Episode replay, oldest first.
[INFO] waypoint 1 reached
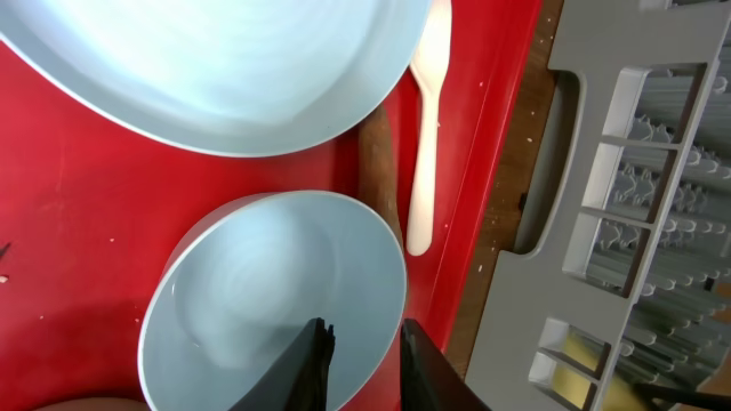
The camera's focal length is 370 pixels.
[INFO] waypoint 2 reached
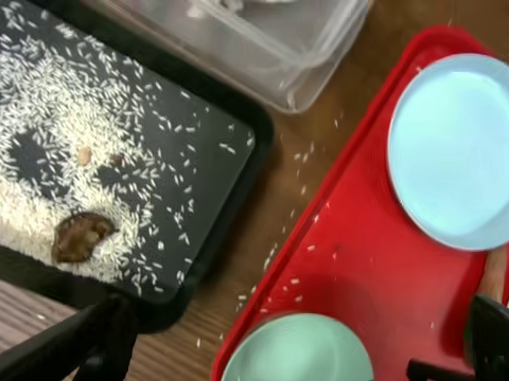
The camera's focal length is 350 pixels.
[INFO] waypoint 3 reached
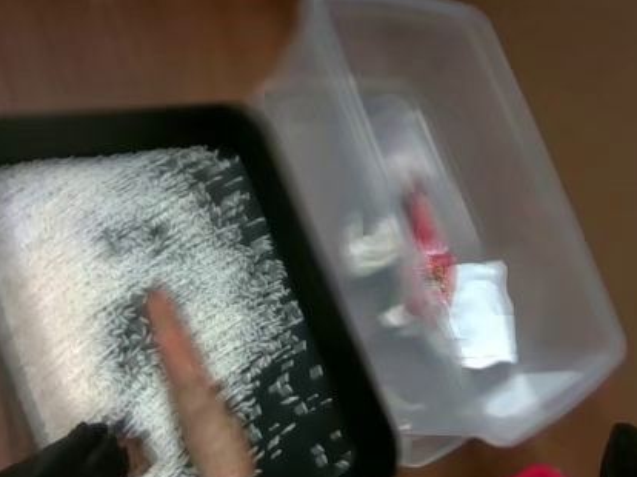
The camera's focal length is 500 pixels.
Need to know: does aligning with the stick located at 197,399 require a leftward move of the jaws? yep
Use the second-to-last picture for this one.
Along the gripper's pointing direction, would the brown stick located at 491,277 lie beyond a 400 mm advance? nope
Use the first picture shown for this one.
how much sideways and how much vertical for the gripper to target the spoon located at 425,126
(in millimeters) right 36; up 18
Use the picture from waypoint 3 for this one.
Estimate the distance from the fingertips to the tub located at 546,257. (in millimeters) 367
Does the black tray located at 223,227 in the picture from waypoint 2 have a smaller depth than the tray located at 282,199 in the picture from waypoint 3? yep
